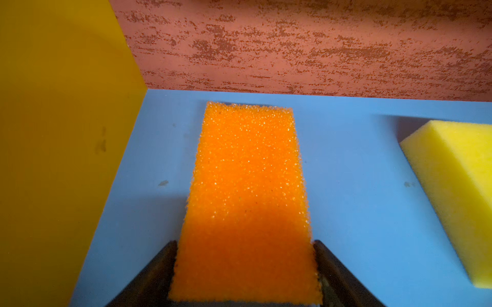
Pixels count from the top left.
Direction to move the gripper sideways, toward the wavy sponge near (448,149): right.
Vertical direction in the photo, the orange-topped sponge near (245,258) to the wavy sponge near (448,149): up.
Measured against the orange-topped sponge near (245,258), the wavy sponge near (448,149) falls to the right in the image.
